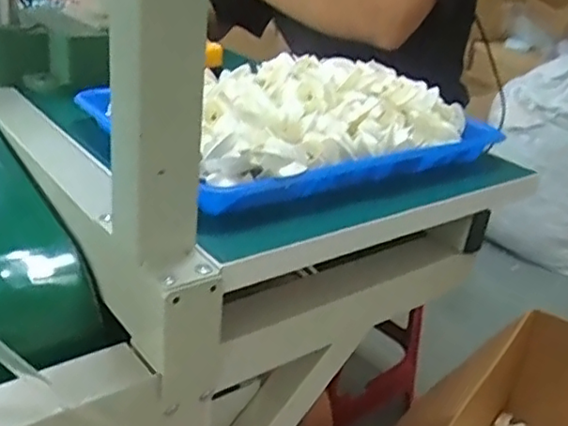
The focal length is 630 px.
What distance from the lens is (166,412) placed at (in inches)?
15.78

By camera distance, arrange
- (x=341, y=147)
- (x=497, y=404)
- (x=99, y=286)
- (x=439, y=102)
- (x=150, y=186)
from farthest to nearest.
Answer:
(x=497, y=404) → (x=439, y=102) → (x=341, y=147) → (x=99, y=286) → (x=150, y=186)

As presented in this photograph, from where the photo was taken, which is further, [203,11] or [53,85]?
[53,85]

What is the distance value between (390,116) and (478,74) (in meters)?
1.948

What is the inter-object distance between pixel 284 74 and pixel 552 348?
2.369 ft

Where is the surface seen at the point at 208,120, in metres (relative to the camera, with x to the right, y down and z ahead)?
(-0.060, -0.073, 0.500)

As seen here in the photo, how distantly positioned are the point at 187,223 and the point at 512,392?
38.23 inches

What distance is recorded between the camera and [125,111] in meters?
0.344

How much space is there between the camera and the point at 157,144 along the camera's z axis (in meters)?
0.345

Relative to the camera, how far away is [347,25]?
0.768 meters

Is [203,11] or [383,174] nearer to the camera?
[203,11]

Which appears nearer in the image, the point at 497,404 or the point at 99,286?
the point at 99,286

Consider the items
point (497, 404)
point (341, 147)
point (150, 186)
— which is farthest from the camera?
point (497, 404)

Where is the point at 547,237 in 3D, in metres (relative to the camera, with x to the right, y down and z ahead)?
(0.796, 0.075, 1.957)

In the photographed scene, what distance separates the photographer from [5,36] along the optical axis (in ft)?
2.086

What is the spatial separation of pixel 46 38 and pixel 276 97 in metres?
0.276

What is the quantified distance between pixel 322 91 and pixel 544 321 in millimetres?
696

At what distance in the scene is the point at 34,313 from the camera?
17.35 inches

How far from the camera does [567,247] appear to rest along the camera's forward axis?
1944 millimetres

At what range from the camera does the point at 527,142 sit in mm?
1832

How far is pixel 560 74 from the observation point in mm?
2183

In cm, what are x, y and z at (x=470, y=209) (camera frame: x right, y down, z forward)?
(16.3, -0.3, 56.3)

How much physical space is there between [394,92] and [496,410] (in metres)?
0.798
